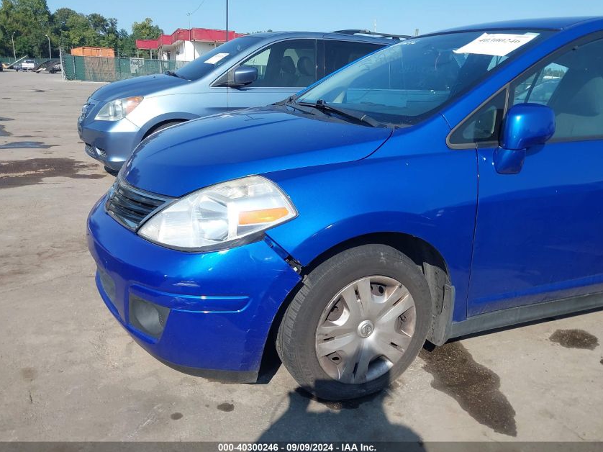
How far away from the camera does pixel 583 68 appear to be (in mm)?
2785

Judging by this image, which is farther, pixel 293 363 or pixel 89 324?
pixel 89 324

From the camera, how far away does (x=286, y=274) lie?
211cm

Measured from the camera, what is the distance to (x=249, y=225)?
214 cm

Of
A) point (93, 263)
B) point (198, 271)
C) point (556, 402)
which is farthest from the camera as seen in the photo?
point (93, 263)

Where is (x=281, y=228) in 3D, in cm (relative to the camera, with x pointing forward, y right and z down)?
(212, -8, 1)

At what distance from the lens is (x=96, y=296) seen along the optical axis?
3458mm

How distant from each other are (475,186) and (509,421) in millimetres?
1095

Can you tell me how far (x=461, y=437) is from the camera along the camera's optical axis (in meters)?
2.30

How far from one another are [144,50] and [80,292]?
271ft

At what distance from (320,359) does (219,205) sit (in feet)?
2.72

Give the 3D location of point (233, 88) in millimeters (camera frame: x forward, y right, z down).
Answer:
(5976, -781, -1584)

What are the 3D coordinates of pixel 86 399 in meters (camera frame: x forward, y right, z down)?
(2.45, -1.01, 0.82)

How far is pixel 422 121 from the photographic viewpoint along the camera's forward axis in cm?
245

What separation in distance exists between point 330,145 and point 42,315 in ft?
6.96

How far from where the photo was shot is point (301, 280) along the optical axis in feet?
7.11

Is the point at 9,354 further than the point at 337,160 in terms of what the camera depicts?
Yes

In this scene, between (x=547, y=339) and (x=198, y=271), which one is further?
(x=547, y=339)

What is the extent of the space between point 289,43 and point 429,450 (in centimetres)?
522

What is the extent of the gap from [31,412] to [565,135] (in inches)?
113

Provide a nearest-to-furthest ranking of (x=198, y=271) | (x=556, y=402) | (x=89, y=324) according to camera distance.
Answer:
(x=198, y=271), (x=556, y=402), (x=89, y=324)

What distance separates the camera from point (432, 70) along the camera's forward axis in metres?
2.96

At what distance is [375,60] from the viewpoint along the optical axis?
3.52m
